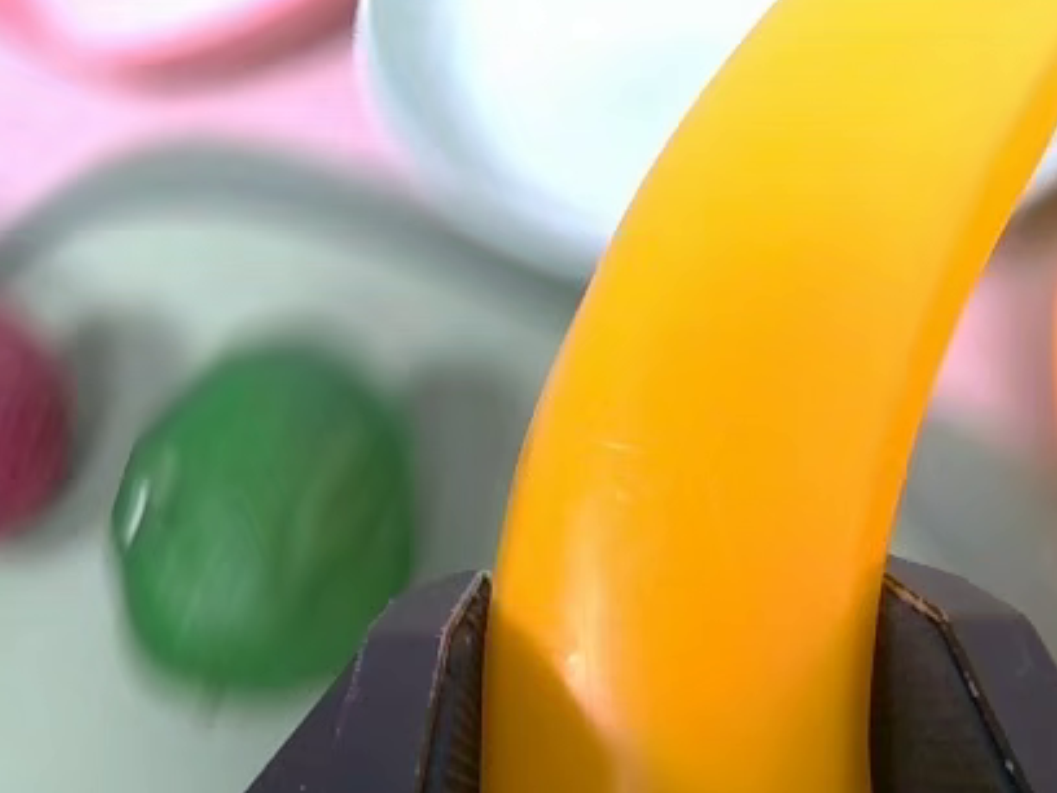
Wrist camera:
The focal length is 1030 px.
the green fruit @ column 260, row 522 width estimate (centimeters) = 5.4
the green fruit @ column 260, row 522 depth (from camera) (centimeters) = 17.7
